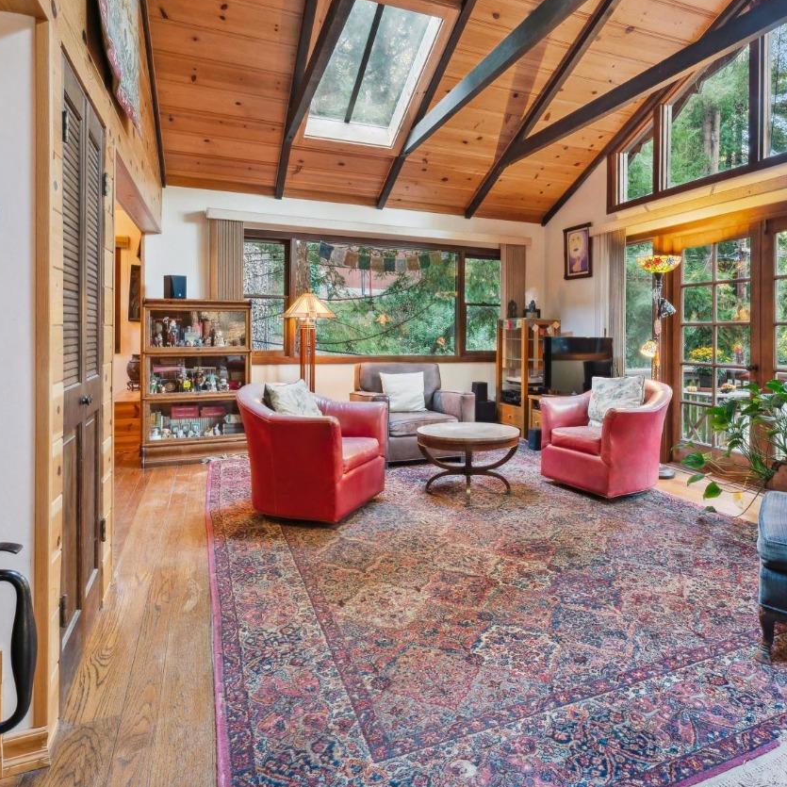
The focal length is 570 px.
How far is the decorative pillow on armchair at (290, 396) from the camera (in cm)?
373.6
